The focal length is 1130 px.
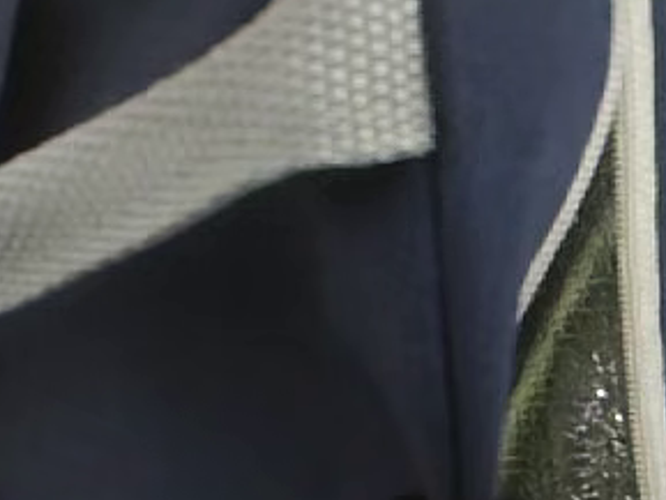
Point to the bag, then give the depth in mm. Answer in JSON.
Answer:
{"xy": [167, 395], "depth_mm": 146}

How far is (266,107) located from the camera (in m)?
0.110

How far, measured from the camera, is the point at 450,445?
0.112 m

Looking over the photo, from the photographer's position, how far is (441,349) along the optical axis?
11.1 cm

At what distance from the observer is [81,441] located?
15.3 cm

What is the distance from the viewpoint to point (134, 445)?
0.150 meters

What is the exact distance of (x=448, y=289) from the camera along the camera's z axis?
111 mm

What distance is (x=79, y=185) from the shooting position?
124mm

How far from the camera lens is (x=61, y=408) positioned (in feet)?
0.506
